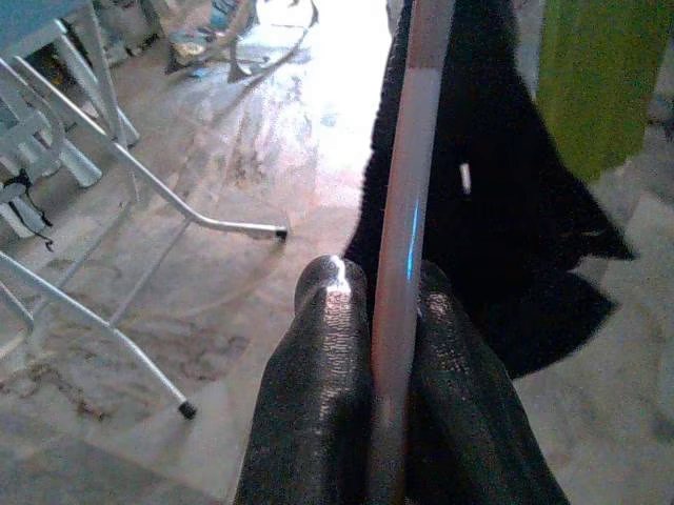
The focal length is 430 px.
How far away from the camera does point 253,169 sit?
1322 millimetres

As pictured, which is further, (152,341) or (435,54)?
(152,341)

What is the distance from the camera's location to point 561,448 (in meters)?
0.699

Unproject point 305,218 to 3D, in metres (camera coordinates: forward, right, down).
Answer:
(1.144, -0.091, -0.082)

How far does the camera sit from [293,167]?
129.5 centimetres

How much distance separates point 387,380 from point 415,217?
0.026m

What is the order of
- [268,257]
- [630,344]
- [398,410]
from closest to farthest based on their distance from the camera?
1. [398,410]
2. [630,344]
3. [268,257]

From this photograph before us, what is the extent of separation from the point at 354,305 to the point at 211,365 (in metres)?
0.914

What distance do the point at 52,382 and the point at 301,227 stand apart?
2.207 ft

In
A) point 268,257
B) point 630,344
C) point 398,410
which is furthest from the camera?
point 268,257

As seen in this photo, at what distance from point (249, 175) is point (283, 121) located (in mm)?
282

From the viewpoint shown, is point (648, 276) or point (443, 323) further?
point (648, 276)

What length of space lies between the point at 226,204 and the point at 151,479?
2.344 ft

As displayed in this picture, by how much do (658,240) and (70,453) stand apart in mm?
1308

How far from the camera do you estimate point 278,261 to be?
1059 millimetres

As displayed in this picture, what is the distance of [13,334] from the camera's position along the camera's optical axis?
3.499ft

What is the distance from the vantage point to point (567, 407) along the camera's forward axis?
745mm

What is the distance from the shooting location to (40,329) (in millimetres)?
1061

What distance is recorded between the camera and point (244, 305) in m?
0.992

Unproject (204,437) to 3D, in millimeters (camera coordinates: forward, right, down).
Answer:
(819, -260, 363)

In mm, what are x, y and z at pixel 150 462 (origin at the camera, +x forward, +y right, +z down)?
(813, -363, 409)

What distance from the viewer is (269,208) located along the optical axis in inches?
47.06

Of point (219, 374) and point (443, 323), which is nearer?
point (443, 323)
